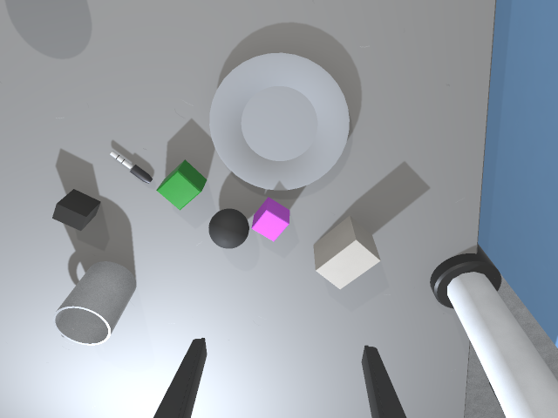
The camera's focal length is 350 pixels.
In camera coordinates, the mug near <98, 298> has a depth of 455 millimetres.
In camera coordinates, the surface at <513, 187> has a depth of 900 millimetres.
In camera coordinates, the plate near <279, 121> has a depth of 392 millimetres.
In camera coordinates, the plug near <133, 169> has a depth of 421 millimetres.
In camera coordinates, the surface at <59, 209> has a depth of 421 millimetres.
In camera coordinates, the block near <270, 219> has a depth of 424 millimetres.
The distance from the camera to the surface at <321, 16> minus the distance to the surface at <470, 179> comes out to -83 millimetres.
